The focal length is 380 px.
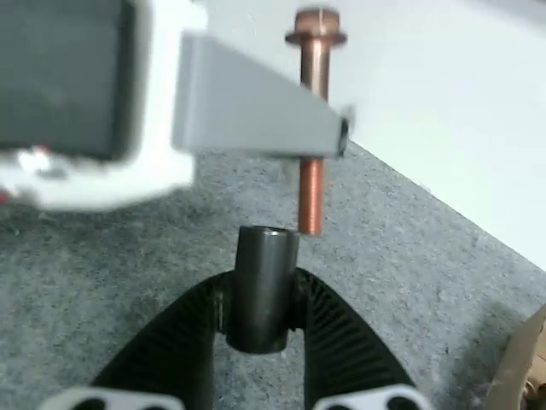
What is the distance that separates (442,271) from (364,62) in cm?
28.1

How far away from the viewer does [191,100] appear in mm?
63

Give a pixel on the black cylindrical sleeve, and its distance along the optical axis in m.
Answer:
(266, 256), 0.115 m

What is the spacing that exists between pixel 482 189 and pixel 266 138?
0.42 meters

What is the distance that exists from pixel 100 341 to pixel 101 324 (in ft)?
0.04

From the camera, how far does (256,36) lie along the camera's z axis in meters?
0.60

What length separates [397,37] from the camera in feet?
1.50

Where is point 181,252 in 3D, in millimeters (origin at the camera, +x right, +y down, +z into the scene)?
(-73, 33, 274)

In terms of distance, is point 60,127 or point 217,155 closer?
point 60,127

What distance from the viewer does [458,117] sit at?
435mm

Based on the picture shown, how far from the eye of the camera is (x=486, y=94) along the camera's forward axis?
0.41m

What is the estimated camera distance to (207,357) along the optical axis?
0.09 meters

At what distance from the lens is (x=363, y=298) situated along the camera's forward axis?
11.70 inches

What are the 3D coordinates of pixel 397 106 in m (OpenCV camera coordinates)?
(0.142, -0.123, 0.479)

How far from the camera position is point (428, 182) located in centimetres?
47.9

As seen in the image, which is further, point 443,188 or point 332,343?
point 443,188

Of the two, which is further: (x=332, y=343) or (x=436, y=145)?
(x=436, y=145)
